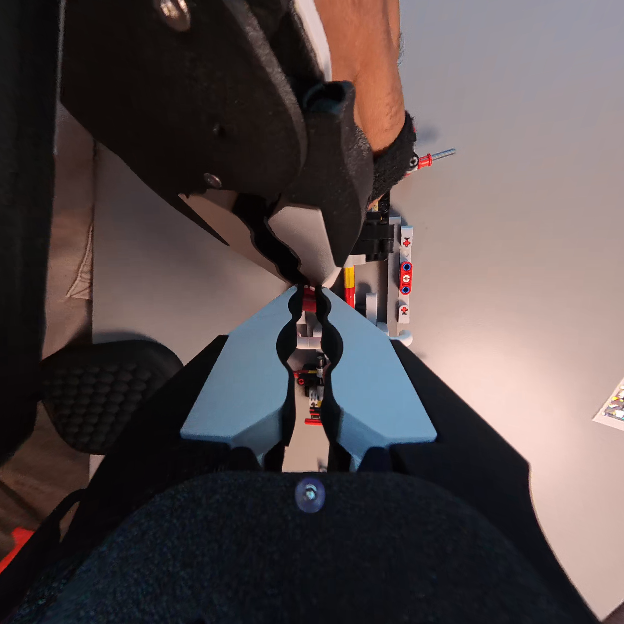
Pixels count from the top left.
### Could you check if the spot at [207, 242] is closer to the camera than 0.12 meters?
No

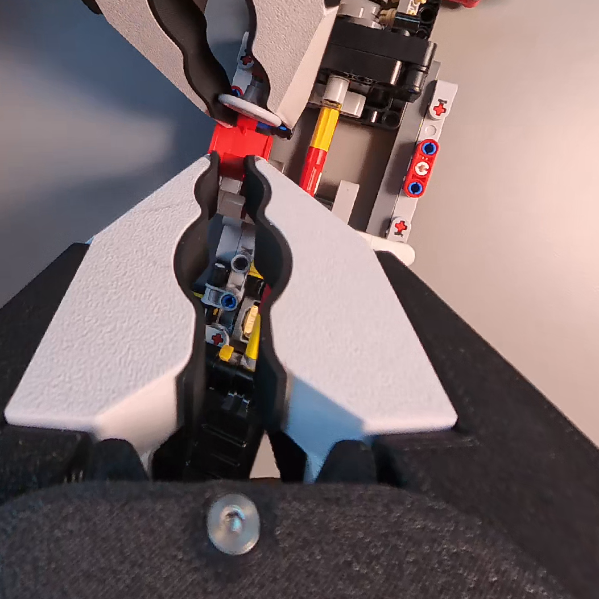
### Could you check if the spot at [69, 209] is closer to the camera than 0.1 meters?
No

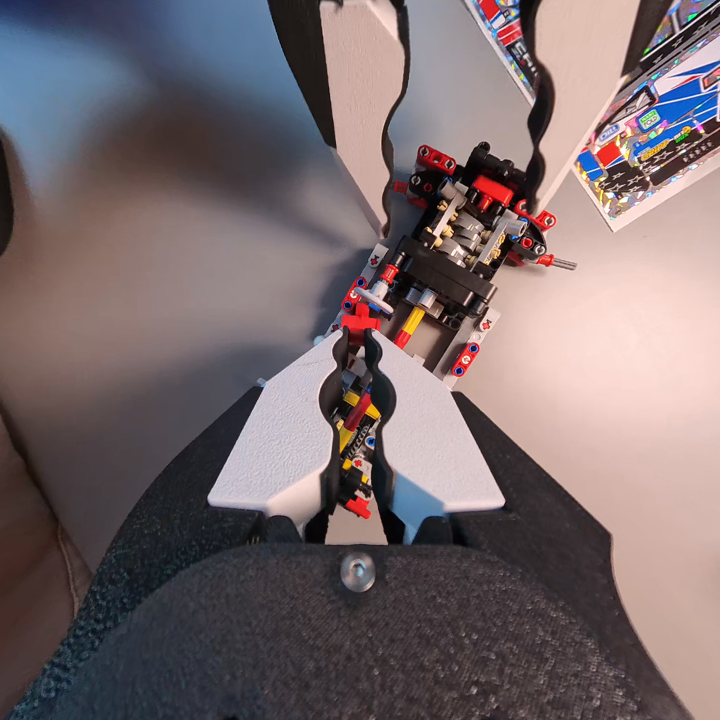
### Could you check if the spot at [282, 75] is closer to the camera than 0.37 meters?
Yes

